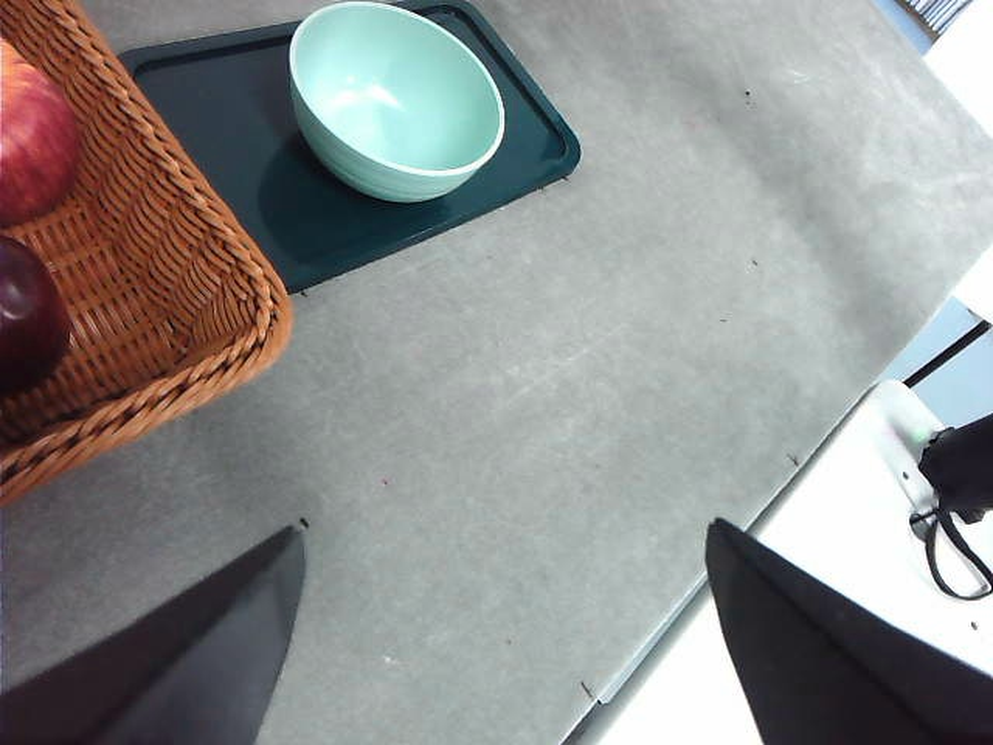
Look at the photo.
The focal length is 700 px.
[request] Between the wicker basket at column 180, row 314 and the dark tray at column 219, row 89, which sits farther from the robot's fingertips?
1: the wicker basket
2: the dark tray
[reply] 2: the dark tray
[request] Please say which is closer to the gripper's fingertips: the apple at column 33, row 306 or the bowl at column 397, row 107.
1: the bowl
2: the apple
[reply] 2: the apple
